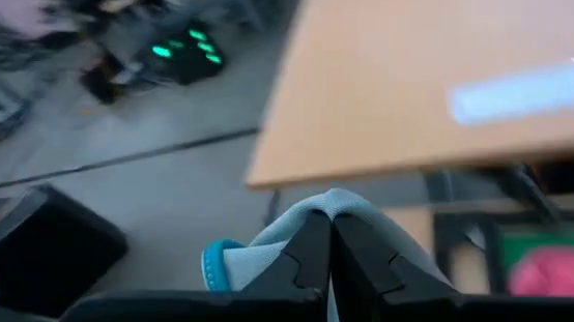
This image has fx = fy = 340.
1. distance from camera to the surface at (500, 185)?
Around 442 mm.
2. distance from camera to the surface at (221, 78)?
Around 2992 mm.
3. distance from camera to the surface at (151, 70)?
Around 3458 mm.
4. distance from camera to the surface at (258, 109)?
Around 2417 mm.
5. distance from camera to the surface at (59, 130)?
Around 3962 mm.
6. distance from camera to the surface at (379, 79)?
Around 669 mm.
